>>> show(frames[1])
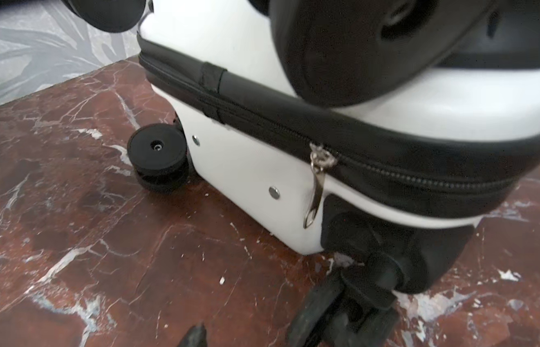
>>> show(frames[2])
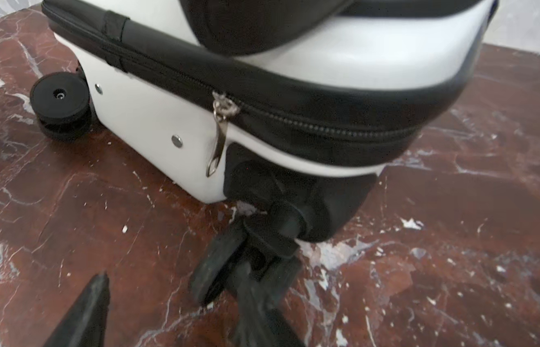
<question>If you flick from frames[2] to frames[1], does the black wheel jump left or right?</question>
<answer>right</answer>
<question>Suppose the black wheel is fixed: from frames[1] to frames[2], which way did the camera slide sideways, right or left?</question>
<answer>right</answer>
